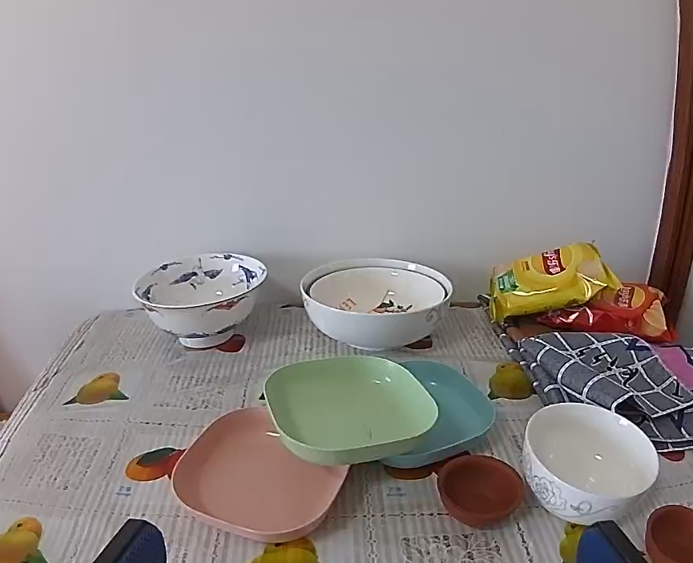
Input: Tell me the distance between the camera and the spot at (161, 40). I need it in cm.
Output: 60.9 cm.
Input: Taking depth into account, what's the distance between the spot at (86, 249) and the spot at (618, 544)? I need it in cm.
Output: 79.4 cm.
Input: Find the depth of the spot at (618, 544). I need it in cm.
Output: 8.2 cm.
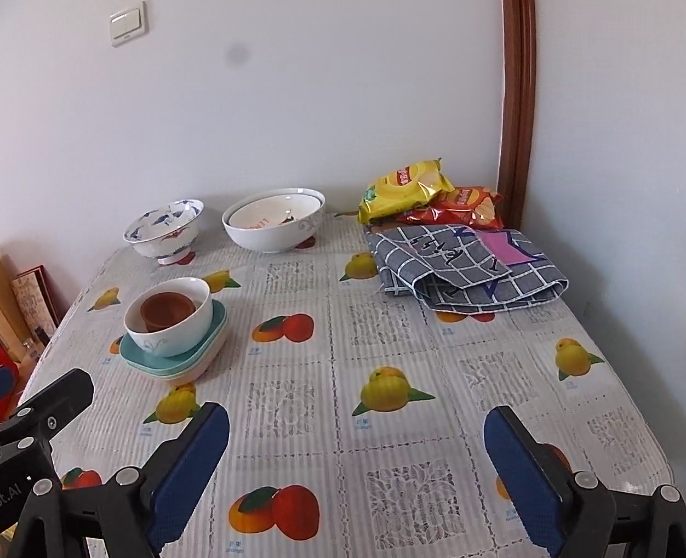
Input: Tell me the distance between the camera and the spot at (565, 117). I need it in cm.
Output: 49.6 cm.
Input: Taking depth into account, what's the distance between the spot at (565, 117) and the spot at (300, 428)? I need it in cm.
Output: 69.0 cm.
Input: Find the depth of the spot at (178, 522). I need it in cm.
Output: 6.4 cm.
